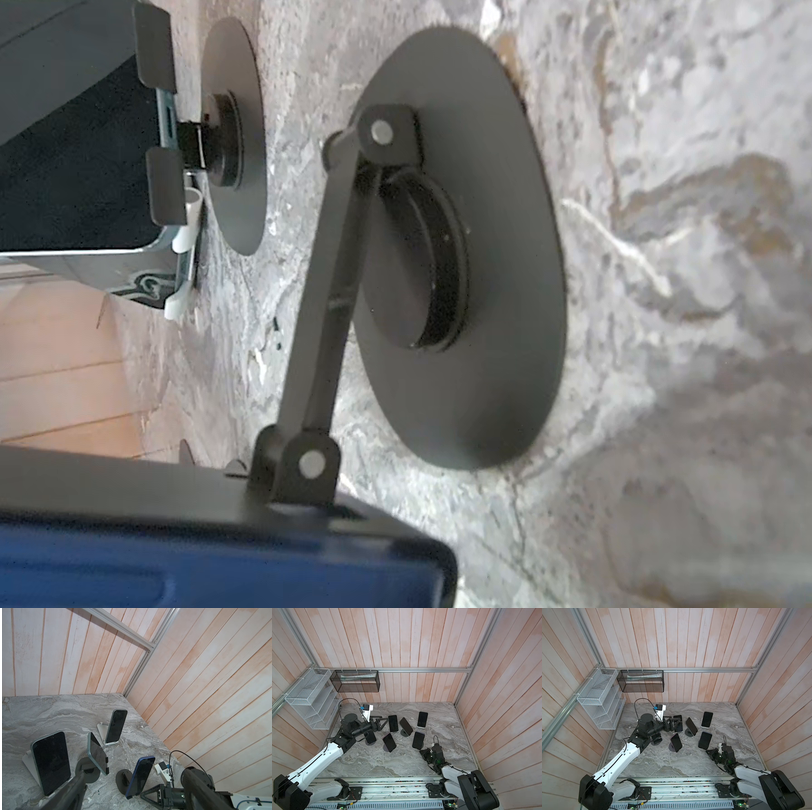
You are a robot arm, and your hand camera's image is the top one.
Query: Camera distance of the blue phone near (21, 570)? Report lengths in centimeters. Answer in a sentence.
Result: The blue phone near (21, 570) is at a depth of 6.9 centimeters.
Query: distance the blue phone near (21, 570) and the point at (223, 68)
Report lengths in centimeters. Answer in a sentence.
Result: The straight-line distance between the blue phone near (21, 570) and the point at (223, 68) is 20.7 centimeters.
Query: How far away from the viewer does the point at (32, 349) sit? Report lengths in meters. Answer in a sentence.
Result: From the lens, the point at (32, 349) is about 0.855 meters away.
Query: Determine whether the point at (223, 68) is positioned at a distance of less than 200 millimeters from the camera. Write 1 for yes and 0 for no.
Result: 0
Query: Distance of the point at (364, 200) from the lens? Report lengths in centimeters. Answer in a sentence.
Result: In this image, the depth of the point at (364, 200) is roughly 11.8 centimeters.
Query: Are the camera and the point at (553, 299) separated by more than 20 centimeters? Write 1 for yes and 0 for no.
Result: 0
